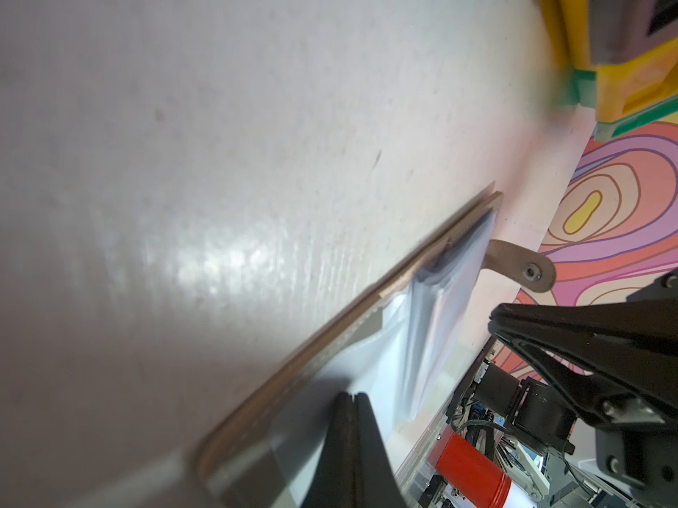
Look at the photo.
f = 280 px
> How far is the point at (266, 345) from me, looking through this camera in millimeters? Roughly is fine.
That's 63 millimeters.
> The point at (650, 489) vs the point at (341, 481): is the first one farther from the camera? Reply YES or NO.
YES.
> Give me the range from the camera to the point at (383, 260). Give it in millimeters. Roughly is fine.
Somewhere near 86 millimeters.
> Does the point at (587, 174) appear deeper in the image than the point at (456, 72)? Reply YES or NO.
YES.
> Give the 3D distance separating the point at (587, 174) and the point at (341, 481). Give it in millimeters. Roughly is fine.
Looks like 752 millimeters.
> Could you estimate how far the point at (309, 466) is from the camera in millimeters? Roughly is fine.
Its depth is about 93 millimeters.
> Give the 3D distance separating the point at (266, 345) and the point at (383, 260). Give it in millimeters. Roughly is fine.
It comes to 41 millimeters.
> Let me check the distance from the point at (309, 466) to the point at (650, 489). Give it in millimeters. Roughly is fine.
Close to 164 millimeters.
